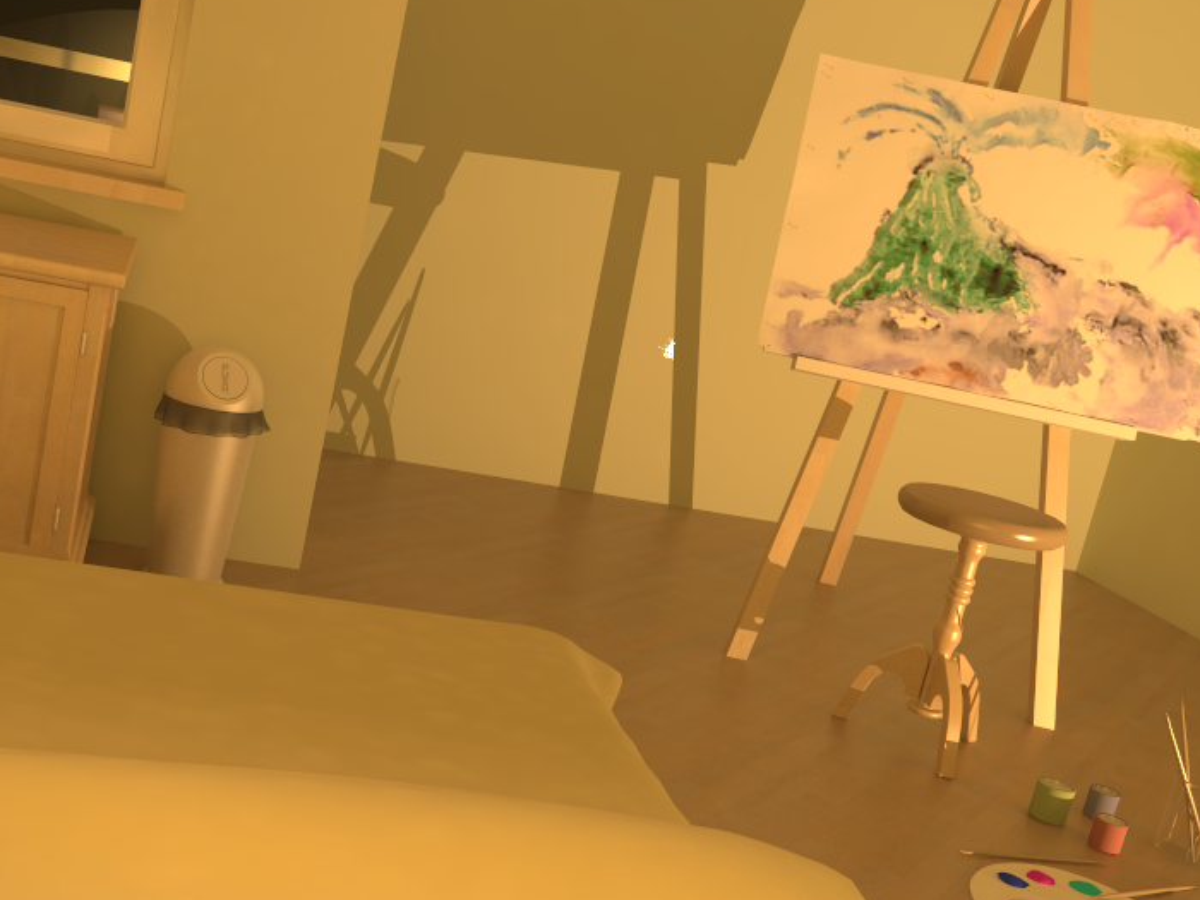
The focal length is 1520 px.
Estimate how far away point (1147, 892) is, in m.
2.76
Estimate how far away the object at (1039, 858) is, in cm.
282.8
